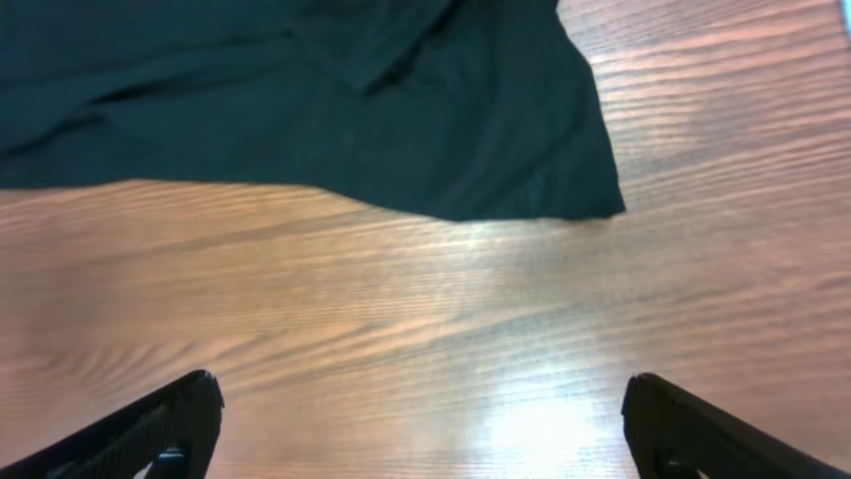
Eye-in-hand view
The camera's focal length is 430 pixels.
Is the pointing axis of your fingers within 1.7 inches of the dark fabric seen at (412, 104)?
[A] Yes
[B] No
A
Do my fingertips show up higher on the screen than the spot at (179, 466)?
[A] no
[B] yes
B
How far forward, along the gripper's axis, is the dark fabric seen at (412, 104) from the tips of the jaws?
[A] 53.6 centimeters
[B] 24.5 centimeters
B
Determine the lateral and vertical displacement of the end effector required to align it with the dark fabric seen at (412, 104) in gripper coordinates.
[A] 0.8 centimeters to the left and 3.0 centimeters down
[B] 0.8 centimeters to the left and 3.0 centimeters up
B
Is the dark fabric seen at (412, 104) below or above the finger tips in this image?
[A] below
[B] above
B
